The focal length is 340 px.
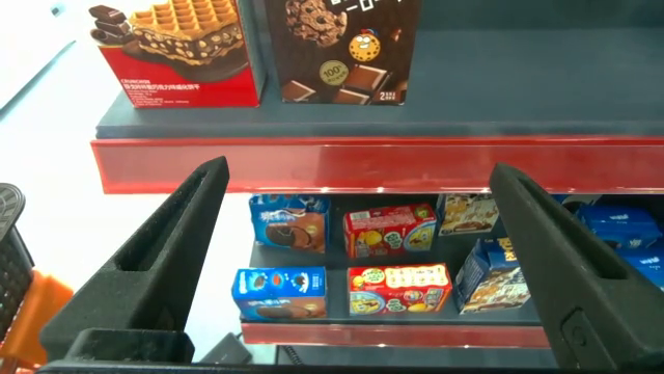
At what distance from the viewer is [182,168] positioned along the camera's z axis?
23.8 cm

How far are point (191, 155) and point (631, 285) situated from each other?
0.232 metres

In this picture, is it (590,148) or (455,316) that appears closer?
(590,148)

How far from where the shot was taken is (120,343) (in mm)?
64

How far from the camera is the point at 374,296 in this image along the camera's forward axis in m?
0.508

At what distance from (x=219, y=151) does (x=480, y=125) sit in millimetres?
179

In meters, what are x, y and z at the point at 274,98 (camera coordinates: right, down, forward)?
(-0.042, -0.070, 0.249)

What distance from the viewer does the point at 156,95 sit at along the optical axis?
0.774 feet

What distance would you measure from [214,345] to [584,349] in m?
1.100

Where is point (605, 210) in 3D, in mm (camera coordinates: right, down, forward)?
(428, 27, 523)

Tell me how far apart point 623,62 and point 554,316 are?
29.6cm

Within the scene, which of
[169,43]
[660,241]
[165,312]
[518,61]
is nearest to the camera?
[165,312]

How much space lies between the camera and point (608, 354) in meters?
0.071

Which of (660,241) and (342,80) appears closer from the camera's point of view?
(342,80)

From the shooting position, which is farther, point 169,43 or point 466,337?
point 466,337

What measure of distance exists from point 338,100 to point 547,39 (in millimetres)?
208

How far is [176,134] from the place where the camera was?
23.5cm

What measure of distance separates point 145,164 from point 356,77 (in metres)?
0.158

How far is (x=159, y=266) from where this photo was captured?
8.0 centimetres

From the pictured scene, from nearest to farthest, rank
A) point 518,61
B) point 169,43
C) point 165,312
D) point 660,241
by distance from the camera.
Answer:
point 165,312 → point 169,43 → point 518,61 → point 660,241

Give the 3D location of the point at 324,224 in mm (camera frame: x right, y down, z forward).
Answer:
(-13, 56, 604)

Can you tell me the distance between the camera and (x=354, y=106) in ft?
0.792

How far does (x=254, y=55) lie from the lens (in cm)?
22.7
